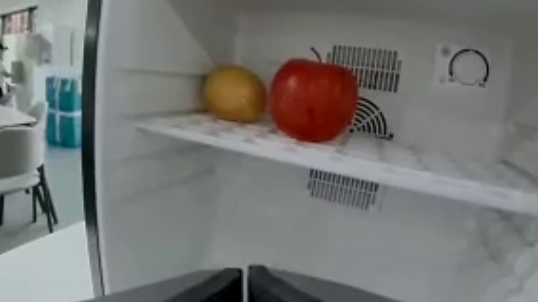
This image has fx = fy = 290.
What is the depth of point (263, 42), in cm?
36.4
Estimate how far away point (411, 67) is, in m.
0.295
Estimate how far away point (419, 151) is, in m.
0.288
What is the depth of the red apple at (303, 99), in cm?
24.2
